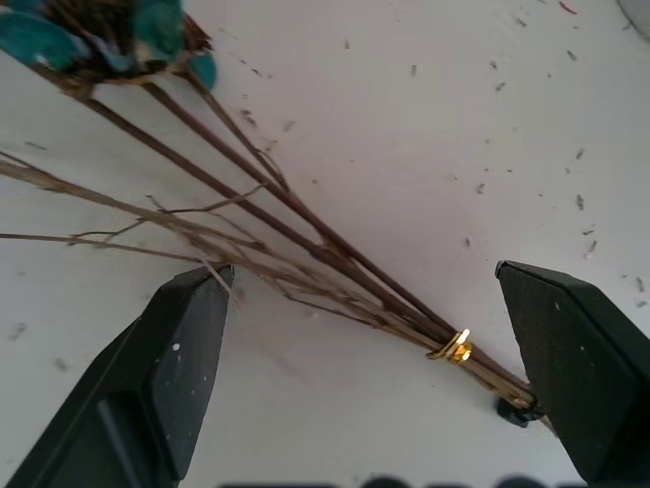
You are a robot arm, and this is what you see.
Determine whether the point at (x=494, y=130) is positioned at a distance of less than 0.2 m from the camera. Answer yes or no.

yes

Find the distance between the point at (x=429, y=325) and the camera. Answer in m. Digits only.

0.121

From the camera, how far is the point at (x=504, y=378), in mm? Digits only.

126

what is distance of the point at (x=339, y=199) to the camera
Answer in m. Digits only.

0.118

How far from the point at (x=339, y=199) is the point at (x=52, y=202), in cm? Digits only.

7.6

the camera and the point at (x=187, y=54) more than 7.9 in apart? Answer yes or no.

no

